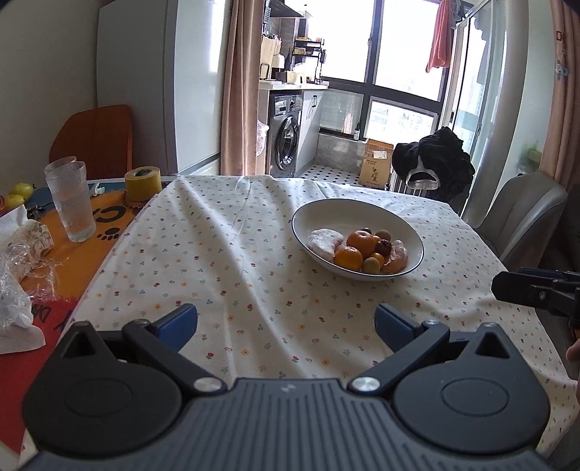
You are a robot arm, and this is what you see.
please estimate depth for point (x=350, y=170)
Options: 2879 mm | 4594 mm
2879 mm
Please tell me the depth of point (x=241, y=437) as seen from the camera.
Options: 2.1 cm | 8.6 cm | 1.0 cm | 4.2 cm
4.2 cm
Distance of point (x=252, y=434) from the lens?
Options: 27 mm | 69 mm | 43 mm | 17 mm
43 mm
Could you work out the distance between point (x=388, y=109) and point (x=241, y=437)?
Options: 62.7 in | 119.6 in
119.6 in
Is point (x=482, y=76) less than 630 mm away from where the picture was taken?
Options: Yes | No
No
